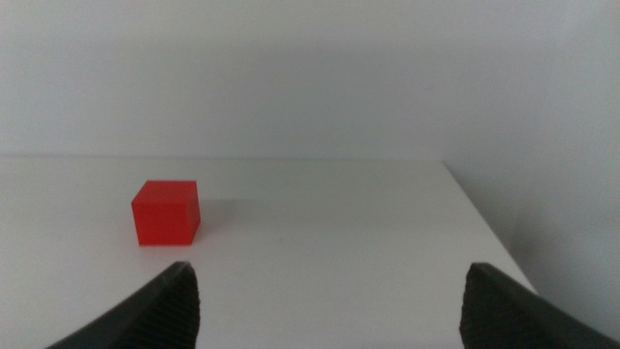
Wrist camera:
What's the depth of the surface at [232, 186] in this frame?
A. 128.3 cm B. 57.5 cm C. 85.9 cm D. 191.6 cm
B. 57.5 cm

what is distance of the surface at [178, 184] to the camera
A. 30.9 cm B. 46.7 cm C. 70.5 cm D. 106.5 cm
B. 46.7 cm

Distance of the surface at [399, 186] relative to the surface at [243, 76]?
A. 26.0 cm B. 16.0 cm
A. 26.0 cm

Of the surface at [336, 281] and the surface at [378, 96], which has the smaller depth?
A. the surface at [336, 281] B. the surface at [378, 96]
A. the surface at [336, 281]

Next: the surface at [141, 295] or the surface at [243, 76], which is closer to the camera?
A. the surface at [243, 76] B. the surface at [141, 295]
B. the surface at [141, 295]

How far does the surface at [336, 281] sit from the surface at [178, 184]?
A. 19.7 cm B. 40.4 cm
A. 19.7 cm

